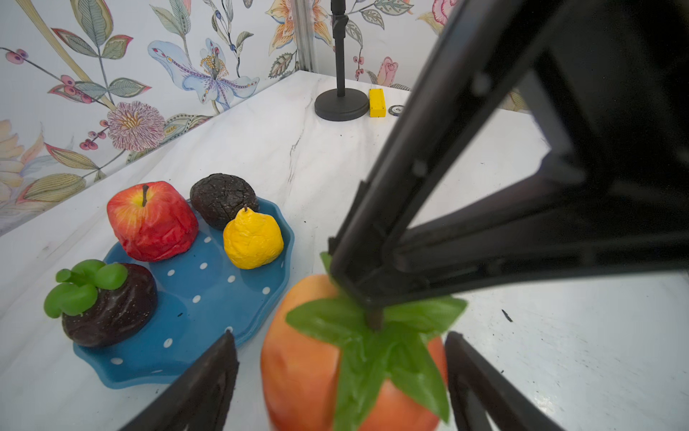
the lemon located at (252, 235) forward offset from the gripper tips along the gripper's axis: 5 inches
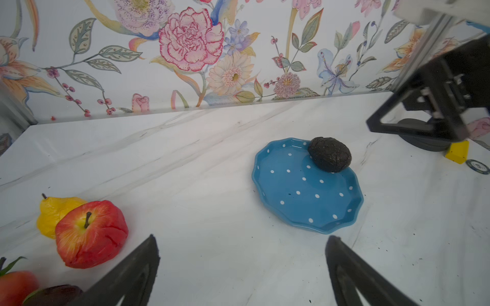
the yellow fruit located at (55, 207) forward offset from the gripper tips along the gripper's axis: 4 inches
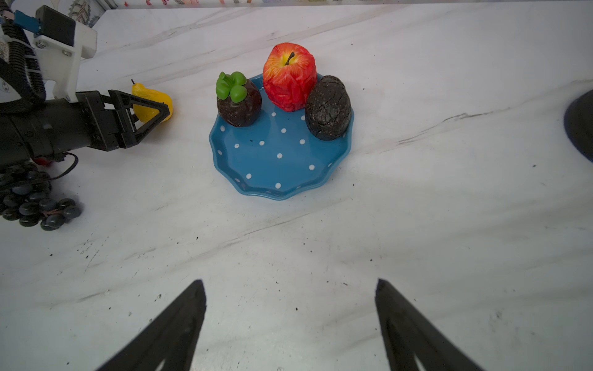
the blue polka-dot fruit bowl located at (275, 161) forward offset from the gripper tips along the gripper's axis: 8 inches
